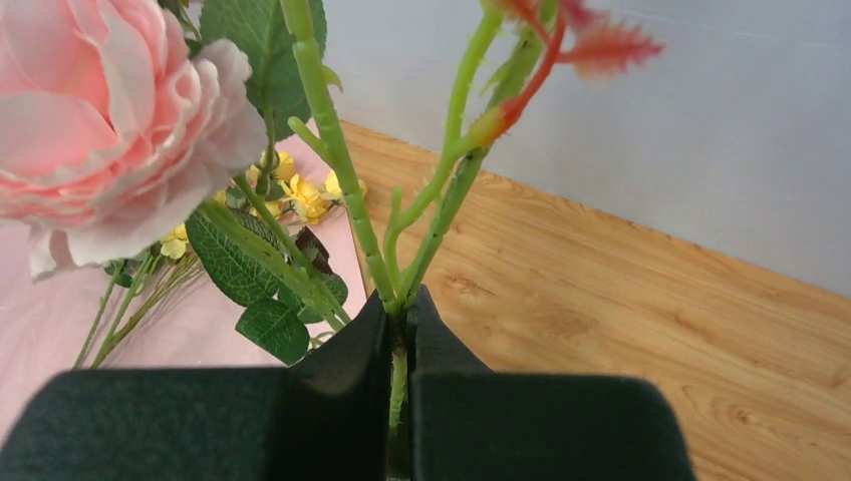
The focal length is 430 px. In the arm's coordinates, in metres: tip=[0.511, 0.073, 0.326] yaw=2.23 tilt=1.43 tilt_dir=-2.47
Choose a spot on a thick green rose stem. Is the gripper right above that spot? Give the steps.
Thick green rose stem: at (323, 102)
Going straight down, the gripper lands at: (452, 430)
Offset right in the image ≈ -0.006 m
Offset up in the image ≈ 0.011 m
Image right, in the arm's axes = (cos(yaw), sin(yaw)) = (cos(2.23), sin(2.23)) = (-0.612, 0.790)
Image up, in the arm's axes = (-sin(yaw), cos(yaw)) = (-0.790, -0.612)
Move = offset right * image right + offset up * image up = -0.006 * (-0.612, 0.790) + 0.011 * (-0.790, -0.612) = (-0.005, -0.011) m
New position = tip + move = (0.511, 0.073) + (-0.005, -0.011) = (0.506, 0.062) m
Distance to move = sqrt((-0.005)^2 + (-0.011)^2) = 0.012 m
Lined up (within 0.02 m)? 0.012 < 0.02, so yes
